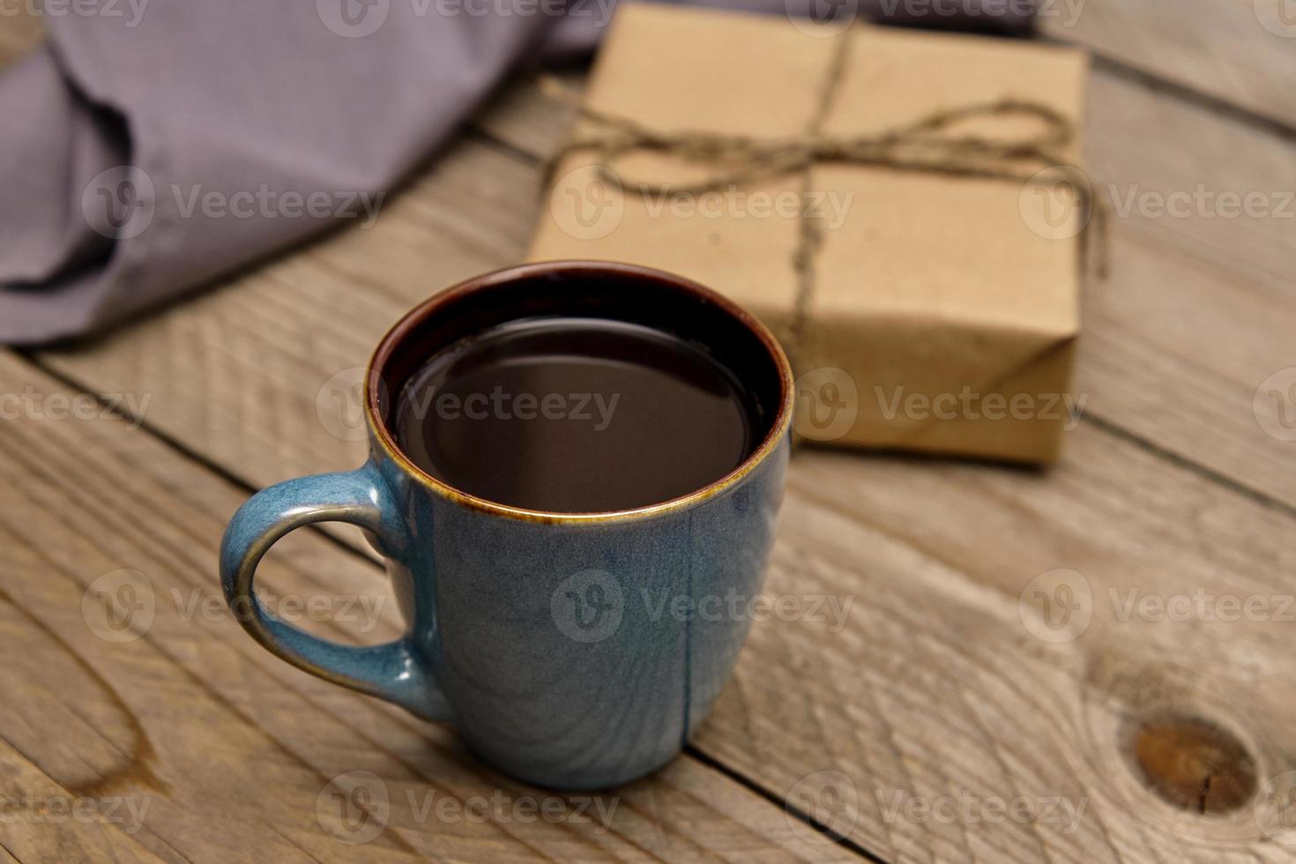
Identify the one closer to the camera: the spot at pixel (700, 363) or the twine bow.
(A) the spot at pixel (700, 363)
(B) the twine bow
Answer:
(A)
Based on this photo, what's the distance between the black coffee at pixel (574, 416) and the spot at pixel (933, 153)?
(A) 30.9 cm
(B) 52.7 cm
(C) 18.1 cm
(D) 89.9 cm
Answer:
(C)
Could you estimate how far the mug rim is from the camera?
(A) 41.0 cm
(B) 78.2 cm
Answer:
(A)
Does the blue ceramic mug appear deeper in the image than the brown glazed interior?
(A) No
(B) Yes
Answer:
(A)
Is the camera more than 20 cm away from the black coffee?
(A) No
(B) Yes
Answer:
(B)
